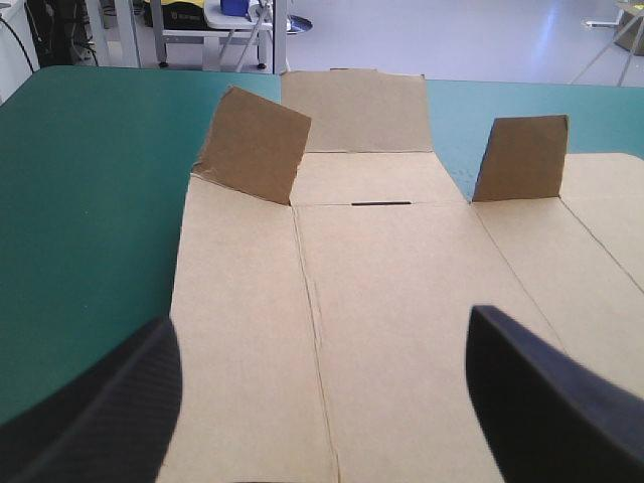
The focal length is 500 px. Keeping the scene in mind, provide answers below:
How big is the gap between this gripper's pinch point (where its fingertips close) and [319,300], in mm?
263

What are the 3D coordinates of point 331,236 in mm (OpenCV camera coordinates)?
(12, 18, 444)

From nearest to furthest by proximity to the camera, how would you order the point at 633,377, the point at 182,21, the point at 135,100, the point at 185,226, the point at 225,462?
the point at 225,462 < the point at 633,377 < the point at 185,226 < the point at 135,100 < the point at 182,21

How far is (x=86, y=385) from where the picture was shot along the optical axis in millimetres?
86

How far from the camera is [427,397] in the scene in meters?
0.320

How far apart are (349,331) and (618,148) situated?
0.465 m

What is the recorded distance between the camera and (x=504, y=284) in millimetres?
411

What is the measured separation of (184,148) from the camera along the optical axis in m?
0.547

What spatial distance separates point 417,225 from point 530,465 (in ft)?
1.258

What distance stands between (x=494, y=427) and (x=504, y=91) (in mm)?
718

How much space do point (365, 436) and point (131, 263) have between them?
8.81 inches

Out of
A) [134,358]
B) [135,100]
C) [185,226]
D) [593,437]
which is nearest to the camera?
[593,437]

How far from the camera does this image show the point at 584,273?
1.411 feet

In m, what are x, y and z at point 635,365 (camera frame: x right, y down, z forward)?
(0.223, 0.105, 0.353)

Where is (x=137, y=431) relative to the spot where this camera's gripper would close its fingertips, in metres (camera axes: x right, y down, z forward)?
(-0.035, 0.009, -0.026)

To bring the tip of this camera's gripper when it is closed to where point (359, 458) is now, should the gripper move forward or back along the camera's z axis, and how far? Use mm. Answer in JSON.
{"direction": "forward", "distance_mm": 166}

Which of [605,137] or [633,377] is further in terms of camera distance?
[605,137]

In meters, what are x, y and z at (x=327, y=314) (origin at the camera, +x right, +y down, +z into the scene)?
(0.007, 0.073, 0.370)

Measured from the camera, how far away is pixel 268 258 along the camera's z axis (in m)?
0.414

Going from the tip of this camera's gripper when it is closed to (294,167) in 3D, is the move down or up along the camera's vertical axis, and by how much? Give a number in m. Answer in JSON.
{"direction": "up", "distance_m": 0.077}

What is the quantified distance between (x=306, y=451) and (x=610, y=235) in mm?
360

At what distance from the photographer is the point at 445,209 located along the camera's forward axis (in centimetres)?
49.2

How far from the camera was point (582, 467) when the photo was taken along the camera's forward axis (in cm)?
7.2

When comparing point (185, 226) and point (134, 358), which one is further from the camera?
point (185, 226)

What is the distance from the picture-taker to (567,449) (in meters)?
0.076

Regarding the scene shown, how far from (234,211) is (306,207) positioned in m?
0.068

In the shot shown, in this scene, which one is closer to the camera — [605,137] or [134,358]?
[134,358]
